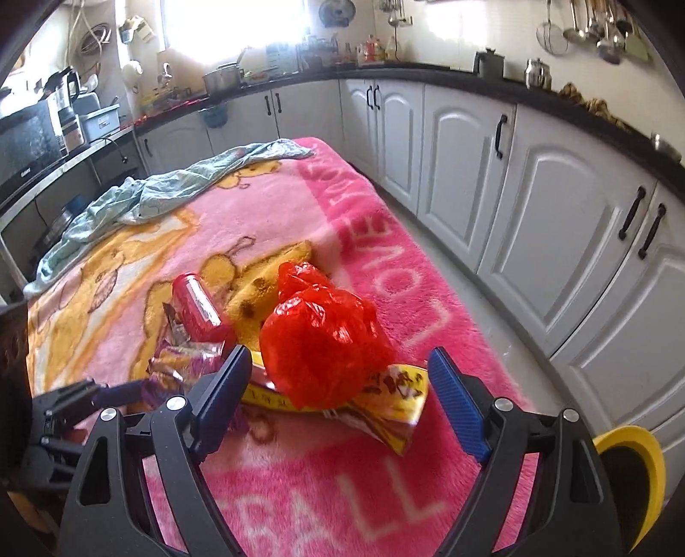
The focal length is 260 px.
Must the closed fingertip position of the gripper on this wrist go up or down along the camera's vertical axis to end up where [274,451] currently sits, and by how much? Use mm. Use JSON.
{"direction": "down", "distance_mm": 69}

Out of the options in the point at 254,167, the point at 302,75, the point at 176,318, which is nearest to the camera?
the point at 176,318

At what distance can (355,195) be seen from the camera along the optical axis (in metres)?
0.317

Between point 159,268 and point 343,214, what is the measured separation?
0.237 m

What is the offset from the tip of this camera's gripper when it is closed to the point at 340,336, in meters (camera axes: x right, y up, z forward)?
(-0.001, 0.013, -0.015)

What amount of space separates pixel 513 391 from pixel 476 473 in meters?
0.069

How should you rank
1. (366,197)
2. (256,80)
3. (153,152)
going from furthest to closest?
1. (256,80)
2. (153,152)
3. (366,197)

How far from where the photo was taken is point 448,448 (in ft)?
0.402

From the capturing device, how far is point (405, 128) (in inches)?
36.71

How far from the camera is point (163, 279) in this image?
0.256 m

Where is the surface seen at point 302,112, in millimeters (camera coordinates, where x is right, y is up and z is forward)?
(-226, 1024, 1337)

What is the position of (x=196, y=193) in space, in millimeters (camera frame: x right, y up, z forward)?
(-260, 159, 405)

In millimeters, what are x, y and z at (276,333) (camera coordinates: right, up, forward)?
(-29, -23, 115)

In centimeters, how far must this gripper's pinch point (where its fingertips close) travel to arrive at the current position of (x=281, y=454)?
8.0

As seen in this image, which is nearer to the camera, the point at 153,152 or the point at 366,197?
the point at 366,197

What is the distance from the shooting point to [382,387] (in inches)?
5.38

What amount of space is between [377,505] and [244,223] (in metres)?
0.327

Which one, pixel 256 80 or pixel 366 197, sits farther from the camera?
pixel 256 80

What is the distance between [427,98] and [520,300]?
2.431 ft

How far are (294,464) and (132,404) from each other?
5.66 inches

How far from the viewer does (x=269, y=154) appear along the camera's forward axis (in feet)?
1.600

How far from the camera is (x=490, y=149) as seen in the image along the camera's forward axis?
1.899ft

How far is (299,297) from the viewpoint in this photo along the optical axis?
0.416ft

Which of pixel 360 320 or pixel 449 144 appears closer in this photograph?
pixel 360 320

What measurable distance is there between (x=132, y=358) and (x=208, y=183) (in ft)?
1.173

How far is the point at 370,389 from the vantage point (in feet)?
0.450

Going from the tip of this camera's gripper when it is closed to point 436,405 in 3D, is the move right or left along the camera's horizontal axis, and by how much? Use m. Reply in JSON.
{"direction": "right", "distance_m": 0.060}
